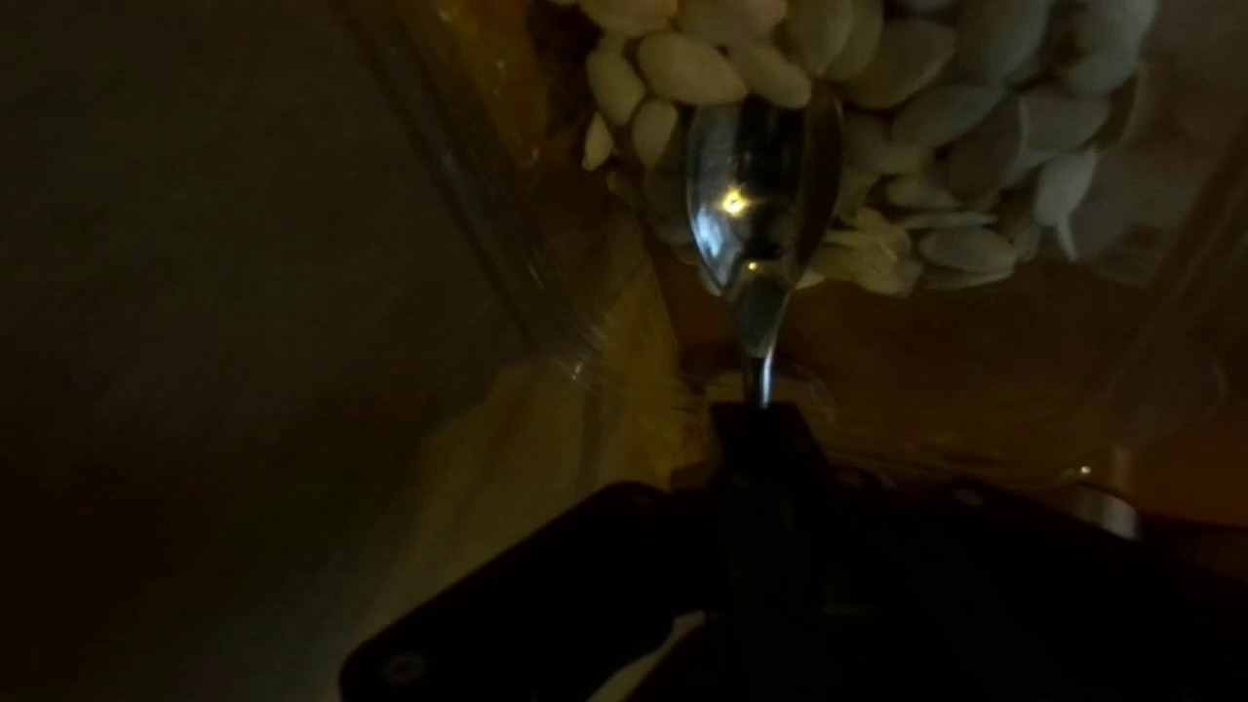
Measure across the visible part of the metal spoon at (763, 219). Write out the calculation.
Actual size ≈ 6.5 cm
Edge pixels: (763, 98), (763, 400)
Size in the image = 400 − 98 = 302 px
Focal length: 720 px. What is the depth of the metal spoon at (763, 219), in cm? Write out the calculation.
Depth = focal length × actual size / size in the image = 720 × 6.5 / 302 = 15.5 cm
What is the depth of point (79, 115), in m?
0.090
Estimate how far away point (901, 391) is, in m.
0.260
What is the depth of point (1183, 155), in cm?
14.7
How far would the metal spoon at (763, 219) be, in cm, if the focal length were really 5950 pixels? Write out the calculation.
Depth = focal length × actual size / size in the image = 5950 × 6.5 / 302 = 128.1 cm
